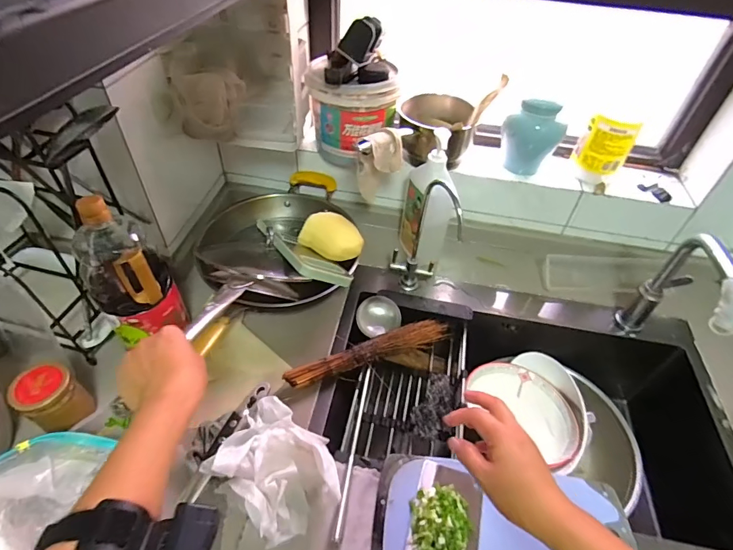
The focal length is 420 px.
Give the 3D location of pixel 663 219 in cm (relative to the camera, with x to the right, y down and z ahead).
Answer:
(59.5, -11.1, 84.2)

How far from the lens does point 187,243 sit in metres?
0.85

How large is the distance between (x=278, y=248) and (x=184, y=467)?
36.9 centimetres

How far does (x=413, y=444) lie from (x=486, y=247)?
1.532 ft

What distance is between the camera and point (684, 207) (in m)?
0.82

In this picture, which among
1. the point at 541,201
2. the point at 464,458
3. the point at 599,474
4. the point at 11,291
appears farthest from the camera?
the point at 541,201

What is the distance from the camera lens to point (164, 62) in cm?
68.6

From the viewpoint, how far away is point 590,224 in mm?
892

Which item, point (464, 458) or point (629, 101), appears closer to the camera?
point (464, 458)

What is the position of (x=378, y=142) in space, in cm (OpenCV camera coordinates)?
(2.1, -22.5, 71.4)

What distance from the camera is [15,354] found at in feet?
2.41

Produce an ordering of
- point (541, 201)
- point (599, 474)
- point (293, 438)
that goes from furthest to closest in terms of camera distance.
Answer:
point (541, 201), point (599, 474), point (293, 438)

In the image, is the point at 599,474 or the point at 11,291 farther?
the point at 599,474

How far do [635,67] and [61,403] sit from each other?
1221 millimetres

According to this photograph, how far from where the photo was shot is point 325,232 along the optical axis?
740 millimetres

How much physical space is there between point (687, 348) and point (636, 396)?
164 millimetres

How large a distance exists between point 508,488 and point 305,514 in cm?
28.9

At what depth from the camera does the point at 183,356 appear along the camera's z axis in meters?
0.42

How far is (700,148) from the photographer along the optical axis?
2.745 ft

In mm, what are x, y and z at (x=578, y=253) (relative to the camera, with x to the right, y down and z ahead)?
(467, -48, 923)

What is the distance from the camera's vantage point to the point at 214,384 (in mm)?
688

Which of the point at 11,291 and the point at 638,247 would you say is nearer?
the point at 11,291

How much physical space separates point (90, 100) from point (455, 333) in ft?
2.38
